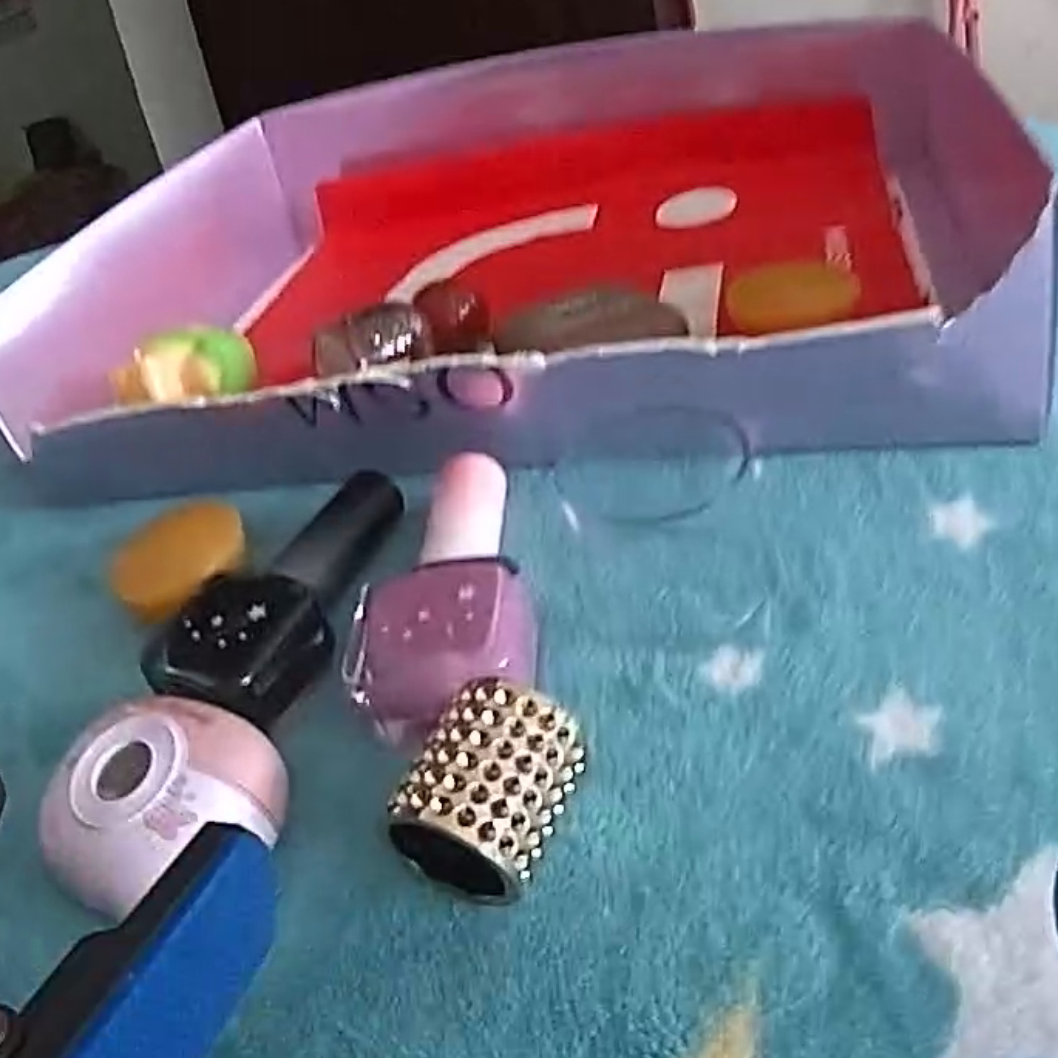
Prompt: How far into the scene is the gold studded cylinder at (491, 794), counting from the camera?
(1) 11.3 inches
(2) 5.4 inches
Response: (2) 5.4 inches

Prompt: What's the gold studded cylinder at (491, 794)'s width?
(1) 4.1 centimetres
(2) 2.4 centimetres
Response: (2) 2.4 centimetres

